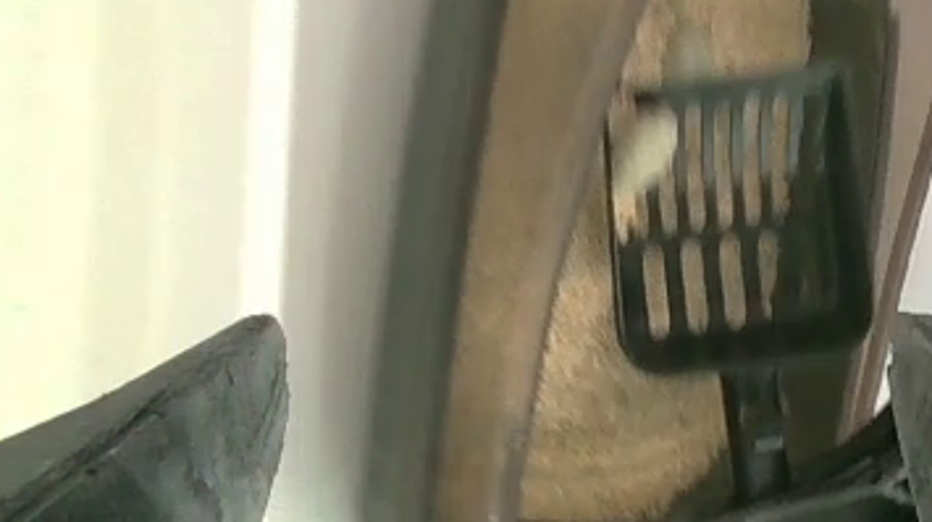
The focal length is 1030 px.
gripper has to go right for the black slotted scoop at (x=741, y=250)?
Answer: yes
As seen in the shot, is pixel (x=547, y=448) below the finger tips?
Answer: yes
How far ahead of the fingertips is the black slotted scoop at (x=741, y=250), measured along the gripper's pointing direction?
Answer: 178 mm
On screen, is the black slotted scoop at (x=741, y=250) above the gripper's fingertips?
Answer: yes
